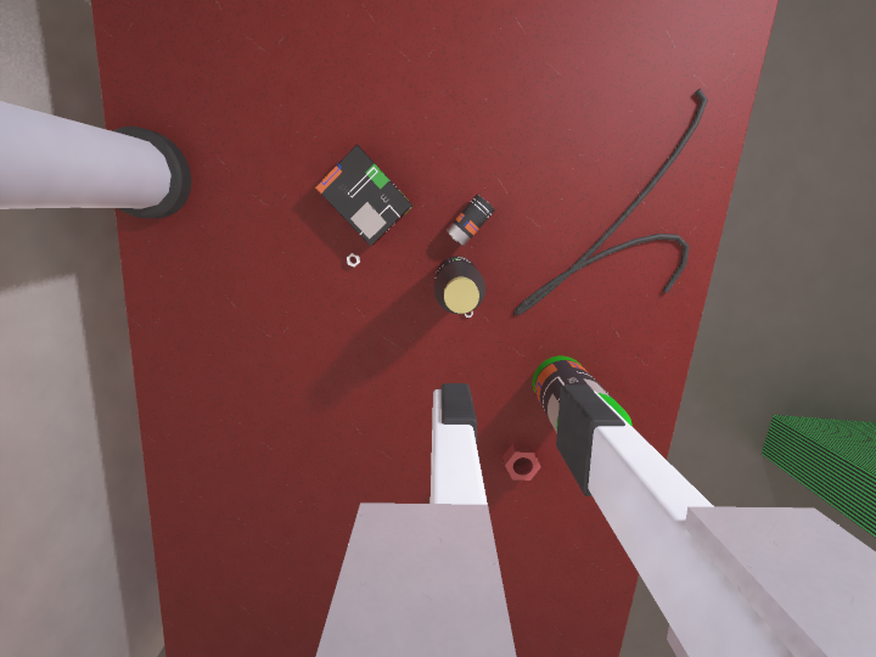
How far ahead of the fingertips is the box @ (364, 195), measured along the gripper's pointing direction? Measure in centimeters. -> 32.5 cm
Operator question: is the nut @ (522, 470) on the right of the gripper? Return a boolean. -> true
how far is the bottle @ (459, 285) in front of gripper along the direction its pointing
Measure in centimeters. -> 23.2 cm
to get to the nut @ (351, 263), which way does the gripper go and how far on each axis
Measure in centimeters. -> left 12.1 cm, up 2.7 cm, forward 35.0 cm
